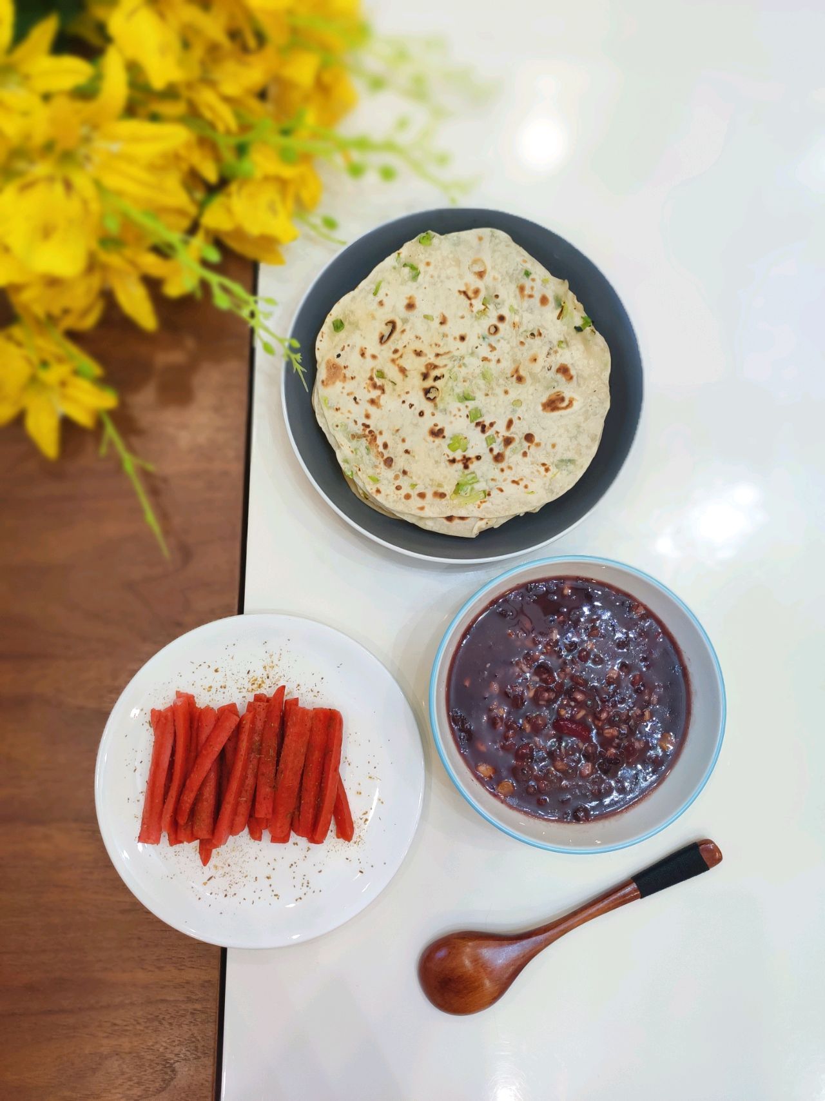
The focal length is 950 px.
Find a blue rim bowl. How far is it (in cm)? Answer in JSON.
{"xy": [680, 771], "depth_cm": 56.4}
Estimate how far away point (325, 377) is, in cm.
55.5
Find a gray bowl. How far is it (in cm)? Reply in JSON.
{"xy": [521, 525], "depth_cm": 57.9}
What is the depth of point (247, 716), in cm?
56.3
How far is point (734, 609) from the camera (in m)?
0.62
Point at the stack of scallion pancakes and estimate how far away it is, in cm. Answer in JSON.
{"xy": [460, 383], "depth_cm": 56.6}
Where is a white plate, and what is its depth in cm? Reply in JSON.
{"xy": [250, 865], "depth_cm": 56.5}
